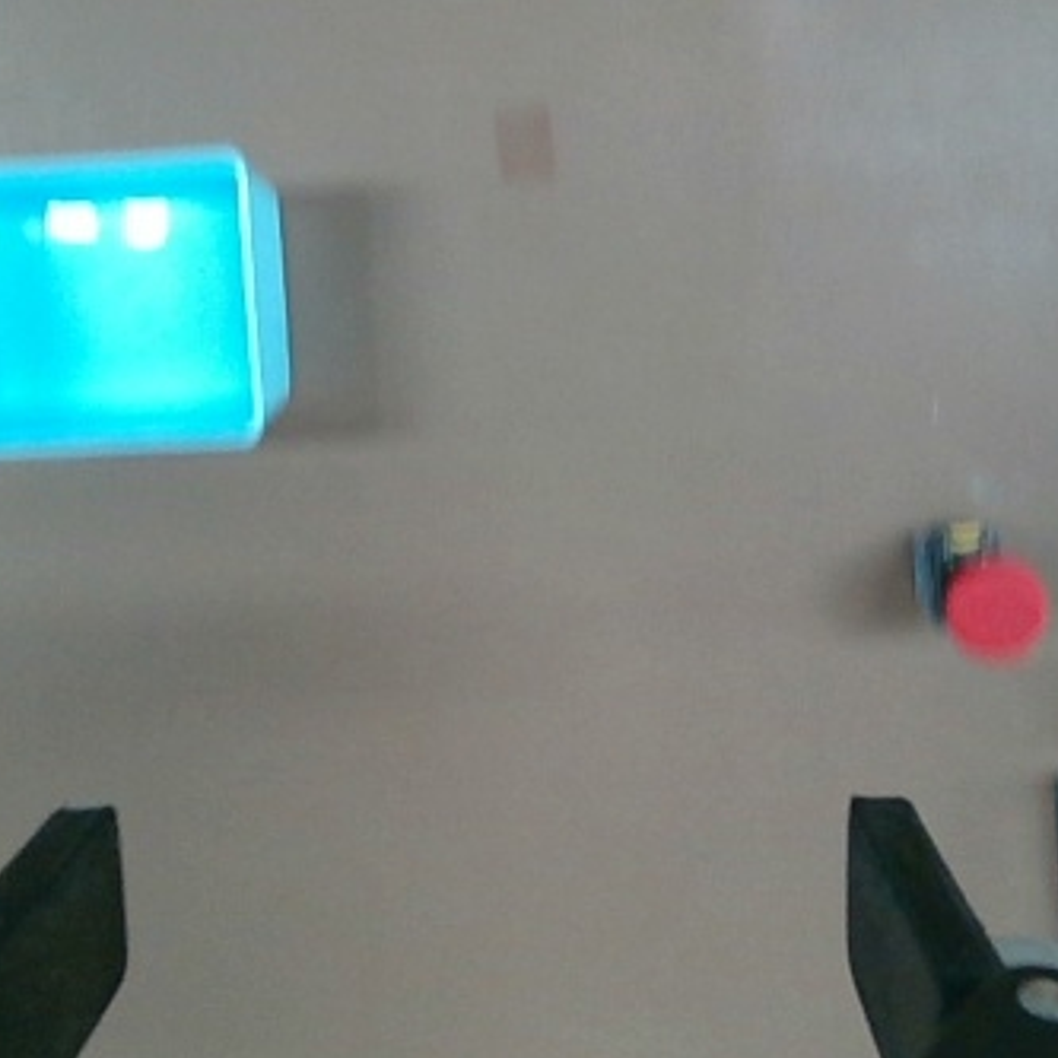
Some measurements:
1. What would you say the width of the red button at (x=999, y=592) is? Tell me briefly.
Probably around 0.037m.
2. Please report the distance between the lens and the red button at (x=999, y=592). Answer in a sentence.
The red button at (x=999, y=592) sits about 0.466m away.
